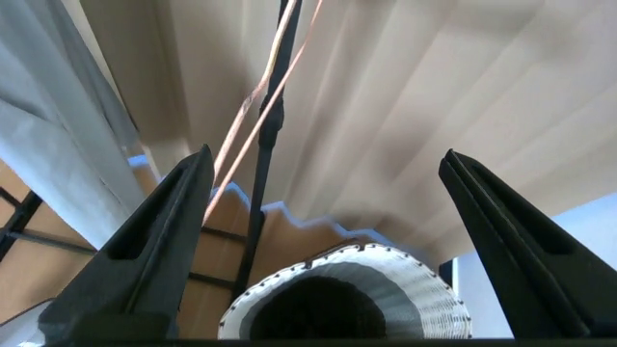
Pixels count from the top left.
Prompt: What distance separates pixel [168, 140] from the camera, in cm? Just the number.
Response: 100.1

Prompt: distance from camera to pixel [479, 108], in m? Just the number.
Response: 0.640

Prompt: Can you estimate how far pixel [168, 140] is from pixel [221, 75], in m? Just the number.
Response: 0.411

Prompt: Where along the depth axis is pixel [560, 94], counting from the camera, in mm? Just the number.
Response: 555

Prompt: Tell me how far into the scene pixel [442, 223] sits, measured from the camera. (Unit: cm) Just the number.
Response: 103.9

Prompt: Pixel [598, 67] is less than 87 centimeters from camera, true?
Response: Yep.

